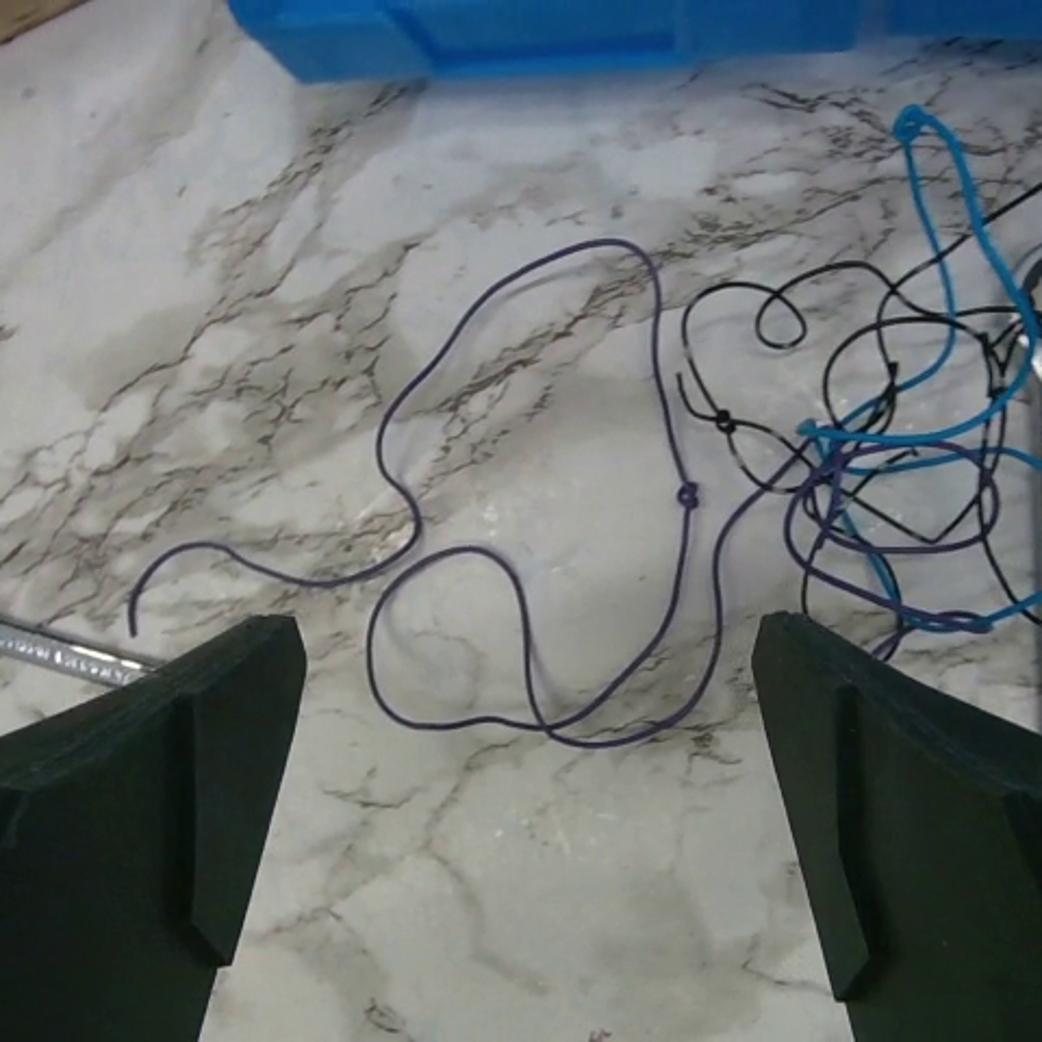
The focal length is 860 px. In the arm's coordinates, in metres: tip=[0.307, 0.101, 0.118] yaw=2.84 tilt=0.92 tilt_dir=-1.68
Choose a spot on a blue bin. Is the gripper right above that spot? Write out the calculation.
Blue bin: at (322, 37)
Spot straight below the gripper: (627, 601)
Offset right in the image ≈ -0.067 m
Offset up in the image ≈ 0.147 m
Image right, in the arm's axes = (cos(yaw), sin(yaw)) = (cos(2.84), sin(2.84)) = (-0.955, 0.297)
Image up, in the arm's axes = (-sin(yaw), cos(yaw)) = (-0.297, -0.955)
Move = offset right × image right + offset up × image up = -0.067 × (-0.955, 0.297) + 0.147 × (-0.297, -0.955) = (0.020, -0.160) m
New position = tip + move = (0.307, 0.101) + (0.020, -0.160) = (0.327, -0.059) m
Distance to move = √(0.020² + (-0.160)²) = 0.161 m
Lined up (within 0.02 m)? 0.161 ≥ 0.02, so no
